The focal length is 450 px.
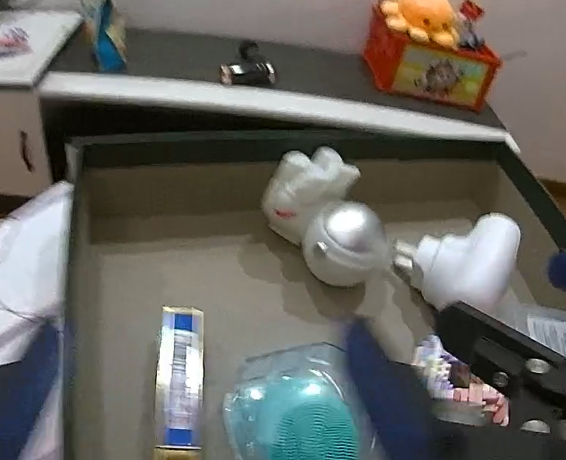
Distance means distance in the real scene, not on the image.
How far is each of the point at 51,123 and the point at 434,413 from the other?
3.337ft

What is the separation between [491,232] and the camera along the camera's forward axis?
22.2 cm

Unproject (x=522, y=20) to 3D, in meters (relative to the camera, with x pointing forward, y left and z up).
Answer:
(1.162, -0.777, 0.617)

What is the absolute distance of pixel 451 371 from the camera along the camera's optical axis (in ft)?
0.63

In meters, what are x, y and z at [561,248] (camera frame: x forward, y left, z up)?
(0.247, -0.177, -0.014)

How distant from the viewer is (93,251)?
0.734ft

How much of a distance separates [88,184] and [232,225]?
8.3 cm

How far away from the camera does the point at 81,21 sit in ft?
3.33

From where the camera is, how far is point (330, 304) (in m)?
0.23

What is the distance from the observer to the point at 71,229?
0.17m

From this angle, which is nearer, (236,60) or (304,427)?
(304,427)

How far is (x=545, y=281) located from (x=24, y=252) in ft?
1.03

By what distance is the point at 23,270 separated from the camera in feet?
0.69

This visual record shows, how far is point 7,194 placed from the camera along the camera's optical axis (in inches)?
40.45

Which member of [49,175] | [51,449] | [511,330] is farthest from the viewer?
[49,175]

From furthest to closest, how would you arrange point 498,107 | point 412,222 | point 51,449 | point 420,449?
1. point 498,107
2. point 412,222
3. point 51,449
4. point 420,449

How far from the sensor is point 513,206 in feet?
0.94

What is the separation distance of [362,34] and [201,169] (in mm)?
1116

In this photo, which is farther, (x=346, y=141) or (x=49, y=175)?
(x=49, y=175)

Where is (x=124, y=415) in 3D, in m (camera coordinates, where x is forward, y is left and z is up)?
(0.173, 0.064, -0.080)

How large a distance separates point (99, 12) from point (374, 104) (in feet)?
2.14

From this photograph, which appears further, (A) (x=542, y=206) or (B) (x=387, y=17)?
(B) (x=387, y=17)

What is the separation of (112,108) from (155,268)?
0.77 meters
